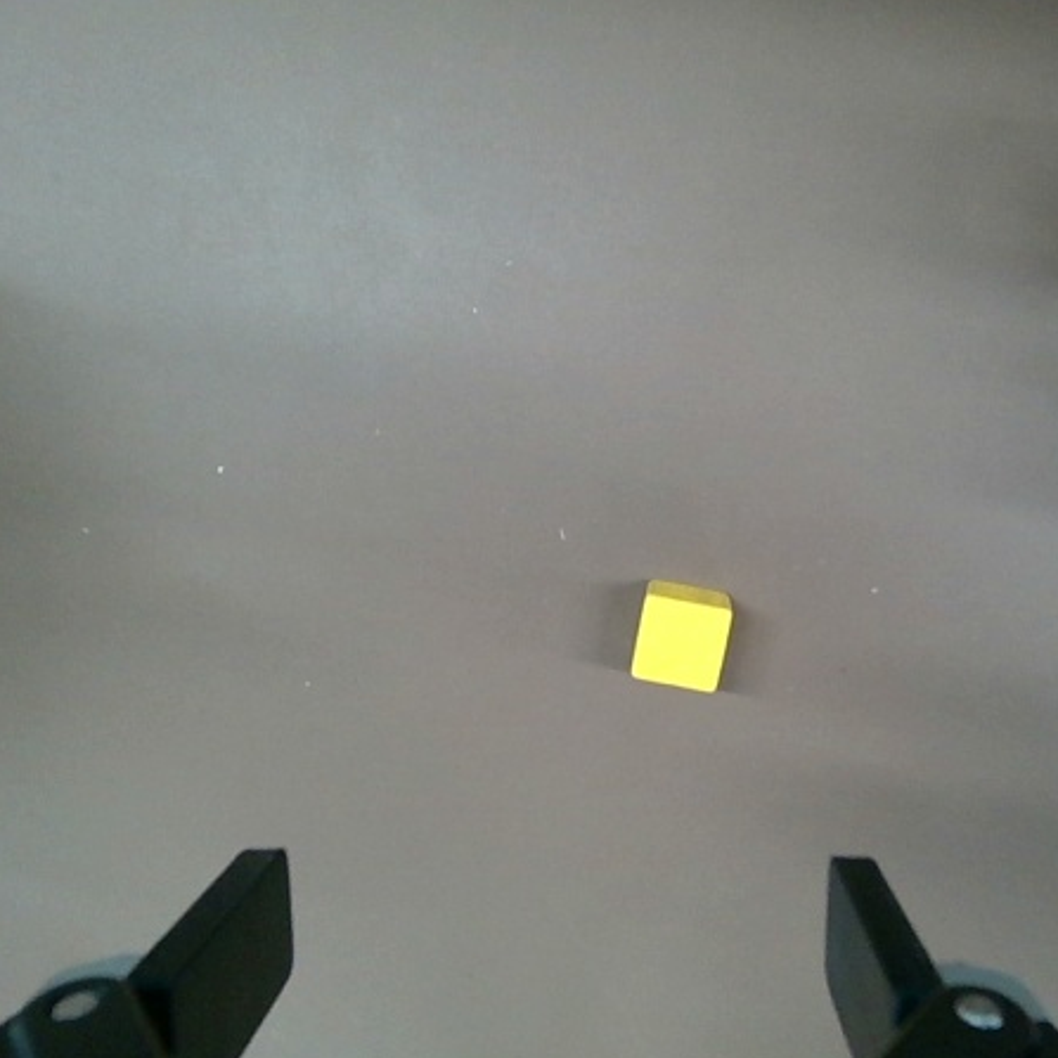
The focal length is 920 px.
To grasp the block at x=687, y=618, the gripper must open about 48 mm.
From the lens, the block at x=687, y=618 is about 515 mm away.
